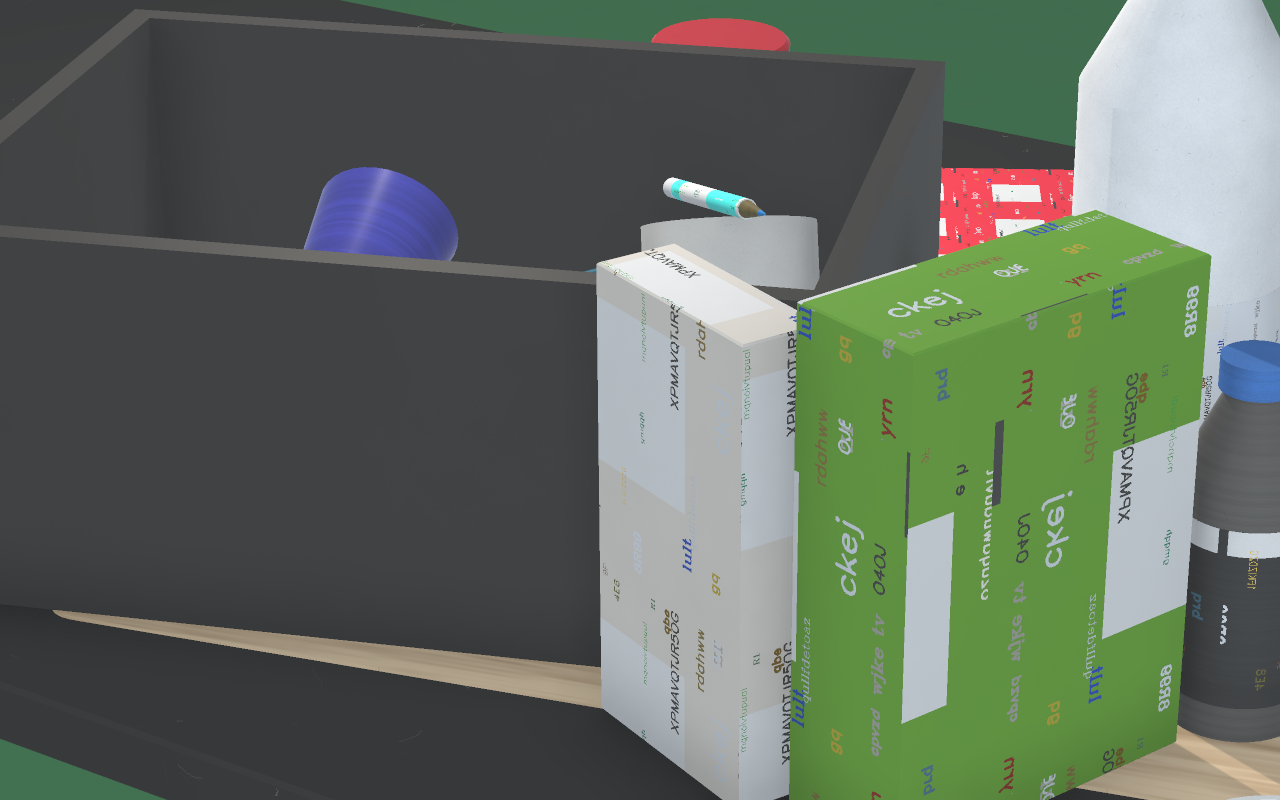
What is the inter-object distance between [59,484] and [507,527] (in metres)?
0.194

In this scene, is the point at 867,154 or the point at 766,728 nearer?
the point at 766,728

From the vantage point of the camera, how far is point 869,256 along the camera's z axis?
1311 mm

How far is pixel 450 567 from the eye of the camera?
1.326 meters

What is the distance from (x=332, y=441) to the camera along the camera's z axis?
131.4cm

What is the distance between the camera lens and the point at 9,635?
53.59 inches

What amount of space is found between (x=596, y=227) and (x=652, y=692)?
36.6 centimetres

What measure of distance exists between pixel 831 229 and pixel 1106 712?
0.374m

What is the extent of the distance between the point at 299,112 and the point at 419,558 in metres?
0.332

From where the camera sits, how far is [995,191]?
5.731ft

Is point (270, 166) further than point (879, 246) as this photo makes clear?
Yes

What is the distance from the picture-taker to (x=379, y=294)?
1.282 meters

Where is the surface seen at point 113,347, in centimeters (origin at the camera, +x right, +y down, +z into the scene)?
(-21.5, -2.1, 131.9)

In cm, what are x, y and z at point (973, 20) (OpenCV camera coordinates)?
(45.9, -52.2, 444.9)

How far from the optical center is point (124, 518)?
135.2cm

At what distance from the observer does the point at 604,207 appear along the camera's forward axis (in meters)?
1.562

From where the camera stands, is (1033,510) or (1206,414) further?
(1206,414)

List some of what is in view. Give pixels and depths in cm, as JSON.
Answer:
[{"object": "pen", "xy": [712, 199], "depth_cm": 146.4}]
